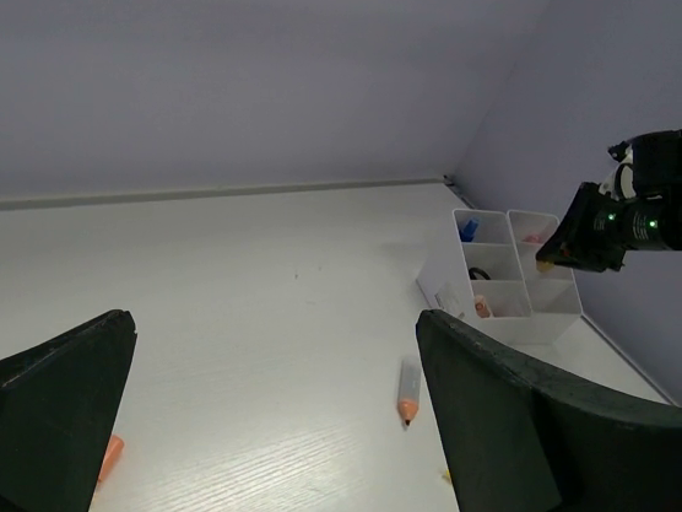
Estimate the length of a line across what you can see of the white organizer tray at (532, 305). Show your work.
Real size ≈ 22.2 cm
Edges: (420, 274), (573, 278)
Size in the image = √((573 - 420)² + (278 - 274)²) = 153 px
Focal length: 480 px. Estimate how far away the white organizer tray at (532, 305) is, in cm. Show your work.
Distance = focal length · real size / size in the image = 480 · 22.2 / 153 = 69.6 cm
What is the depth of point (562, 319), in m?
0.668
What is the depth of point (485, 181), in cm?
100.2
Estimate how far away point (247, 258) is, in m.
0.685
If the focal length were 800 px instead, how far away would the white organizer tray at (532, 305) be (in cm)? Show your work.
Distance = focal length · real size / size in the image = 800 · 22.2 / 153 = 116.1 cm
